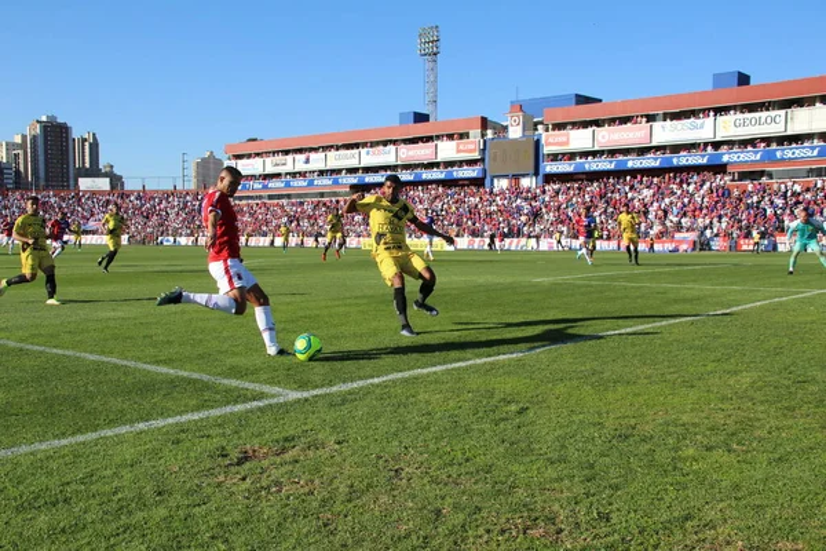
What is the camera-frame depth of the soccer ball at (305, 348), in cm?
708.2
